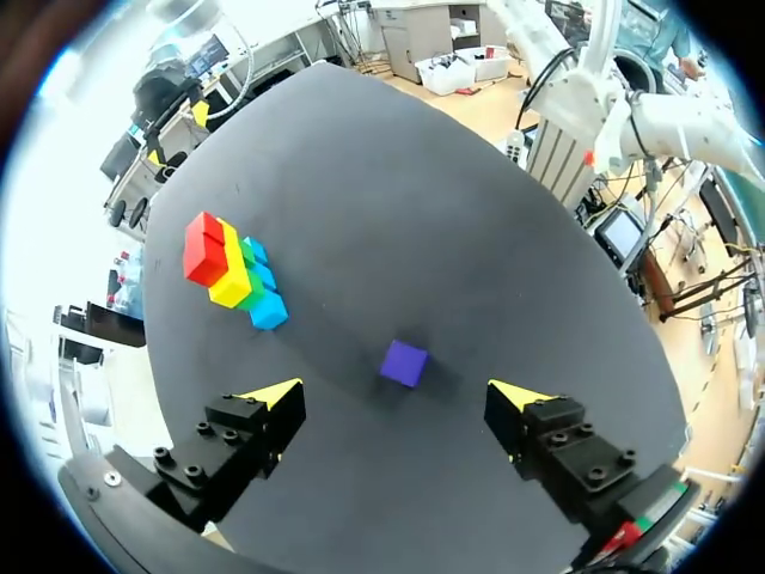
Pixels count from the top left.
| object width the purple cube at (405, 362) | 3 centimetres |
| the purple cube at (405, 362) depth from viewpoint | 19 centimetres |
